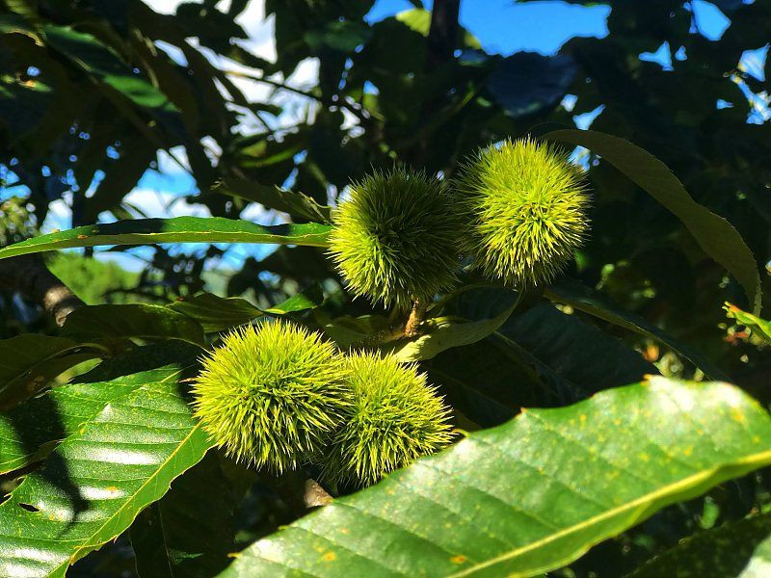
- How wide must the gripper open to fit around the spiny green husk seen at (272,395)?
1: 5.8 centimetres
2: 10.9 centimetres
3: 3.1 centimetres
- 1
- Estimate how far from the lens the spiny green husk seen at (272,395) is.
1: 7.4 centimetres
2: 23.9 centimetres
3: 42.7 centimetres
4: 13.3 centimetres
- 3
